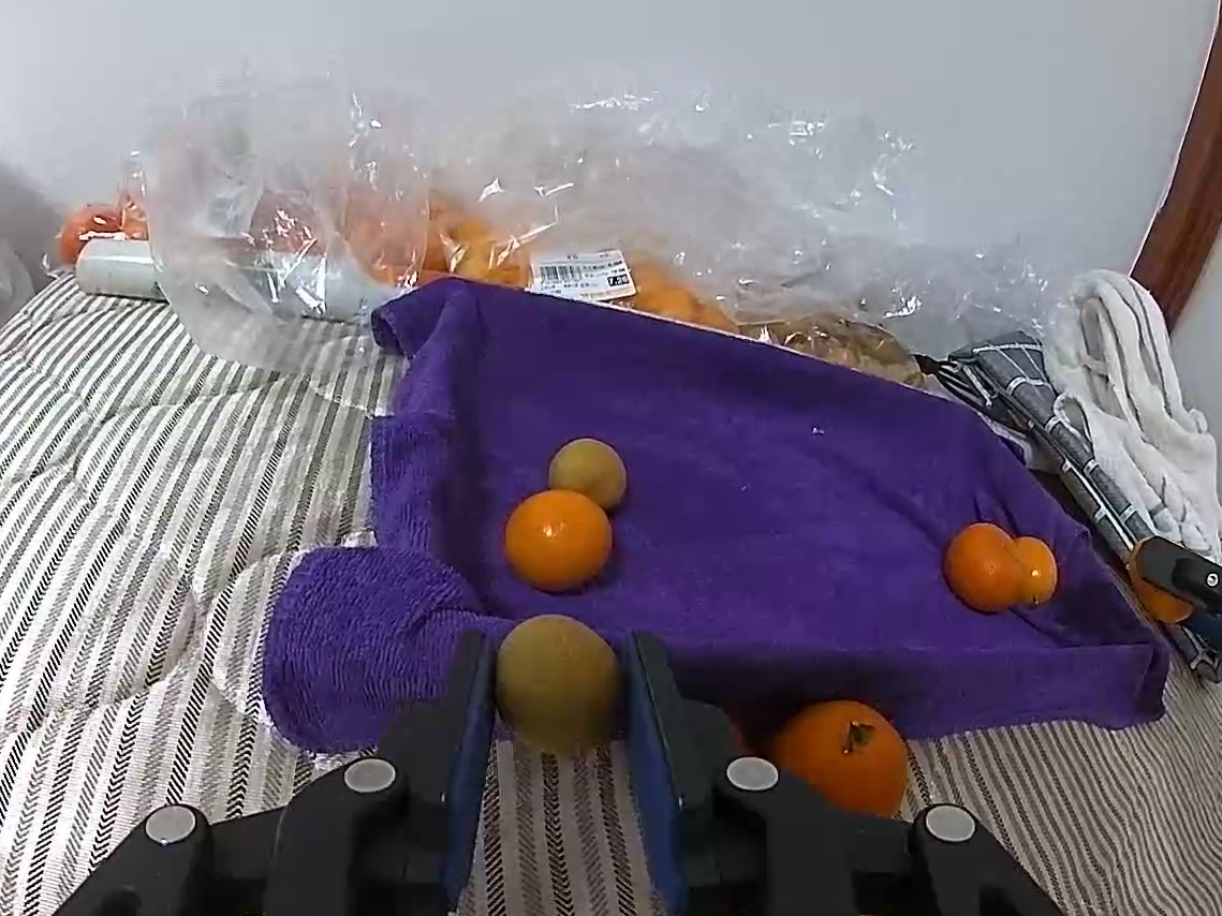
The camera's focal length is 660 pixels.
Placing a thin print of this photo face up on a lightbox and looking down, which side would the striped bed cover near <10, 659> appear on: left or right?
Left.
Which direction, left or right, would a camera pan that heads away from the striped bed cover near <10, 659>?
Right.
